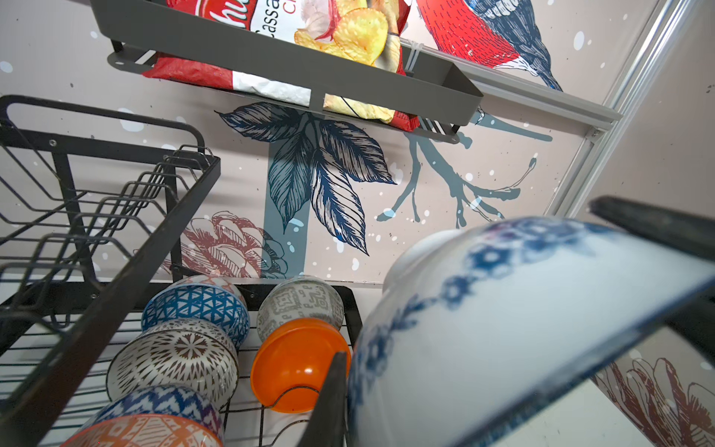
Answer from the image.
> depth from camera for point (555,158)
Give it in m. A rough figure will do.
0.55 metres.
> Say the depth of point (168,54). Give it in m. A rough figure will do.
0.23 metres.
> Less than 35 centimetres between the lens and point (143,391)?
Yes.
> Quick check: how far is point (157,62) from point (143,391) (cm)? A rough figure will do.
27 centimetres.
